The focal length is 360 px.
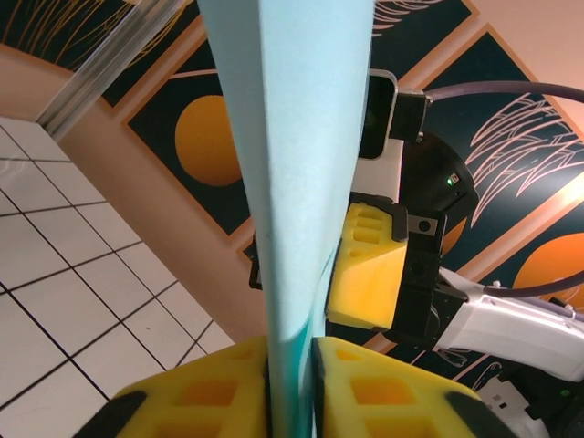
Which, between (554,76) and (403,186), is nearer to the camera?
(403,186)

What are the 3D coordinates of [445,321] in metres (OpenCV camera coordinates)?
(0.127, 0.082, 0.294)

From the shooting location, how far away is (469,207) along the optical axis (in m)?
0.277

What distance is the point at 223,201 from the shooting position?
0.736 m

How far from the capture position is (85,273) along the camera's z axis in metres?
0.504

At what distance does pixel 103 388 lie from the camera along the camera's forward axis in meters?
0.402

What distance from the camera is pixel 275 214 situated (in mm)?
64

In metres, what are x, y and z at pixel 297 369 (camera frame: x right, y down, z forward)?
(0.001, 0.030, 0.074)

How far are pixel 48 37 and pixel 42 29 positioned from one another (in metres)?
0.021

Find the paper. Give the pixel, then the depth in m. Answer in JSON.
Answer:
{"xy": [301, 182], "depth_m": 0.067}

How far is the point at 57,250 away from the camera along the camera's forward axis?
19.37 inches

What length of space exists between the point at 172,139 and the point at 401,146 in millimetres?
629

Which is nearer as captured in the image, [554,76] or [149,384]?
[149,384]

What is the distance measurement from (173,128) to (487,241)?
2.133 ft

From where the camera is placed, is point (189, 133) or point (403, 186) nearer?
point (403, 186)

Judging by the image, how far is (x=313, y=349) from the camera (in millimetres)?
86

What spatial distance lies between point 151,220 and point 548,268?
78.7 cm

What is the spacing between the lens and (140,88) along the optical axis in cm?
72.4
